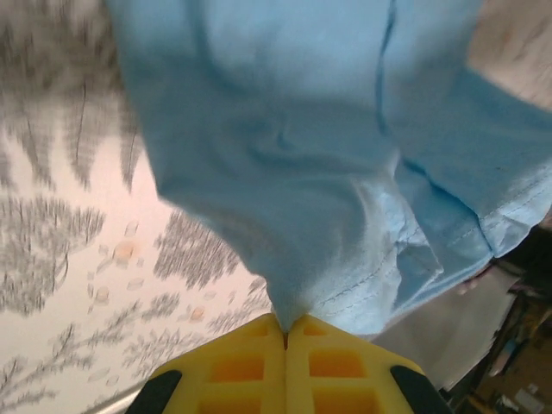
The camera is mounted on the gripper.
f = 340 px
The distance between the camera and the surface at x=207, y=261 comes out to 205 millimeters.
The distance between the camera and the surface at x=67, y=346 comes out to 175 millimeters.
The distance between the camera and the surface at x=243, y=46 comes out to 157 millimeters.
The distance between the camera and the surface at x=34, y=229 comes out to 143 millimeters.
